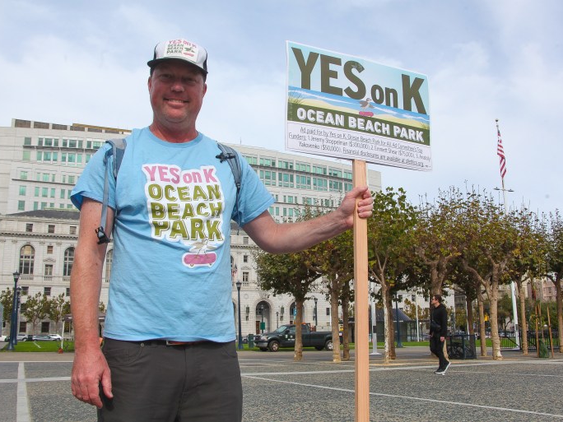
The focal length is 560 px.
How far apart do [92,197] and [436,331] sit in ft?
43.5

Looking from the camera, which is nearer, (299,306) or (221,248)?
(221,248)

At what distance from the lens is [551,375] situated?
1217cm

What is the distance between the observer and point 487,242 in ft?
70.1

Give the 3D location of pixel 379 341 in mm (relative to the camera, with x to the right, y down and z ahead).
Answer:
(9756, 12978, 55563)

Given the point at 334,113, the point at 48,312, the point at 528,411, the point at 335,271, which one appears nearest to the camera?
the point at 334,113

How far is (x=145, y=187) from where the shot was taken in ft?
7.42

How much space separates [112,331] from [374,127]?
2.27 meters

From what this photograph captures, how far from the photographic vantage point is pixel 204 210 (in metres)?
2.31

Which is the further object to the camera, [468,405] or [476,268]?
[476,268]

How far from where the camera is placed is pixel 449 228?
68.4 ft

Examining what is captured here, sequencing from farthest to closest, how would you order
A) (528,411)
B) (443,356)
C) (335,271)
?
(335,271), (443,356), (528,411)

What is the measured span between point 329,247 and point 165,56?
19233 mm

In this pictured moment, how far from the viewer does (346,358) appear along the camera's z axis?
2416cm

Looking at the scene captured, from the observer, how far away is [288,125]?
344 centimetres

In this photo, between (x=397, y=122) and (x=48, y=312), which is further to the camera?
(x=48, y=312)

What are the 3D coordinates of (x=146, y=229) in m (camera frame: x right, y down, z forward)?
(-0.54, 0.07, 2.24)

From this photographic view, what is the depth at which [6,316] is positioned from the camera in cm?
7431

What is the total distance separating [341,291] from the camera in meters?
25.1

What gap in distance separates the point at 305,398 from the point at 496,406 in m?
2.69

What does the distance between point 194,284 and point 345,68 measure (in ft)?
6.75

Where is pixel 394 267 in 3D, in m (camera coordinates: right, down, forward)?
(4.42, 2.22, 21.89)

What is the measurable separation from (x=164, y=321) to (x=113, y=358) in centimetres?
23
